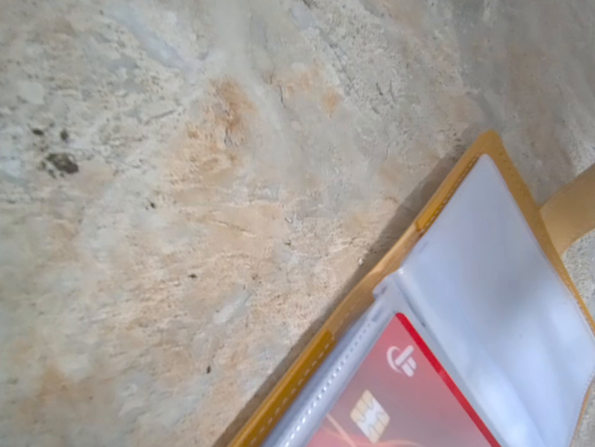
In this picture, how far from the camera is point (x=354, y=87) in millimeters? ~143 mm
For point (x=408, y=67) and point (x=482, y=37), which is farther from the camera? point (x=482, y=37)
Guess how far point (x=238, y=150) is from the lens. I need it in millimeters. ~114 mm
What's the depth of point (x=530, y=142) in this frame in millimeters? ~192 mm
How far from the camera would you say point (x=536, y=321) is in millimeters? ~149 mm
What depth would a depth sensor at the camera report for point (x=564, y=395) in millimeters? ~149 mm
How far off is point (x=482, y=37) from point (x=530, y=142) in millimeters? ~46 mm
I'd like to know the distance between point (x=536, y=321) and point (x=354, y=87). I need it in millimeters. ~100 mm
